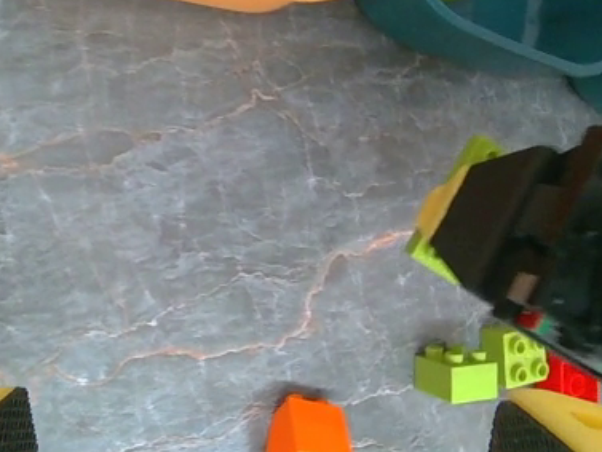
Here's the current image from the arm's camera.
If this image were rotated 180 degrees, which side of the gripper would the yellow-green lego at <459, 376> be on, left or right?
left
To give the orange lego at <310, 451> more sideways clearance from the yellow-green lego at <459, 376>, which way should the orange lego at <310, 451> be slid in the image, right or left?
left
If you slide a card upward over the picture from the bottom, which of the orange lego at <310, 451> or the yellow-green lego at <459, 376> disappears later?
the yellow-green lego
